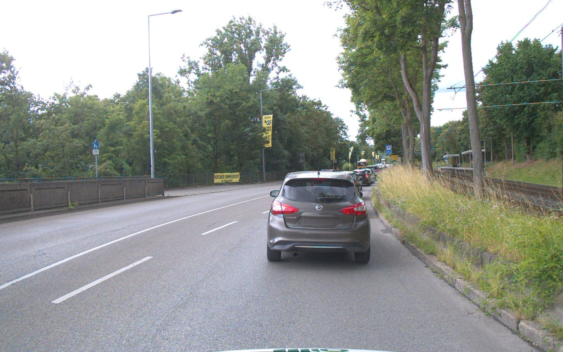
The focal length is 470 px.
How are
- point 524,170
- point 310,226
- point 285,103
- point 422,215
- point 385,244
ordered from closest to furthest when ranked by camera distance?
point 310,226
point 385,244
point 422,215
point 524,170
point 285,103

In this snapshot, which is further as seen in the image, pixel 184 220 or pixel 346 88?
pixel 346 88

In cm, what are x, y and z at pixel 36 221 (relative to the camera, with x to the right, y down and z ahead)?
(-751, 137, 1423)

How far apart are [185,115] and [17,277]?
1429 inches

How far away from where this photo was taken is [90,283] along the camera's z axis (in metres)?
6.42

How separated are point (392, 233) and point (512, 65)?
145 feet

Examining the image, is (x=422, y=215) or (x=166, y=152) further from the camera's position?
(x=166, y=152)

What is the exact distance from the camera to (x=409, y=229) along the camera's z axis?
996 centimetres

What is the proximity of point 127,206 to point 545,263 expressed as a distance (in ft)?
57.2

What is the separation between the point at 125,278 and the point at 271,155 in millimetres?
54727

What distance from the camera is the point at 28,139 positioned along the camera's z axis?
33.6 m

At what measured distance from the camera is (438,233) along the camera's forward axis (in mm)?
9276

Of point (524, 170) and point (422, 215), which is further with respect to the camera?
point (524, 170)

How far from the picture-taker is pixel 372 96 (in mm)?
32679

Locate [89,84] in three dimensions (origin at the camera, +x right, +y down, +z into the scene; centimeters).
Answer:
(-1538, -664, 3711)

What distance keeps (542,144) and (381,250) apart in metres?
44.1

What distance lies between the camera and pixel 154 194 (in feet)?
80.7

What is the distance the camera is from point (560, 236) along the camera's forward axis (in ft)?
19.2

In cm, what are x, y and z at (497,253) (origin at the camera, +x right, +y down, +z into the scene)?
(295, 107, 662)

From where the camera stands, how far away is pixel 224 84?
59153 mm

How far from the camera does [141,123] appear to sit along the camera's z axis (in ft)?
126

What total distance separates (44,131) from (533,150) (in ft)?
151

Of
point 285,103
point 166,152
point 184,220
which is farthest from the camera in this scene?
point 285,103
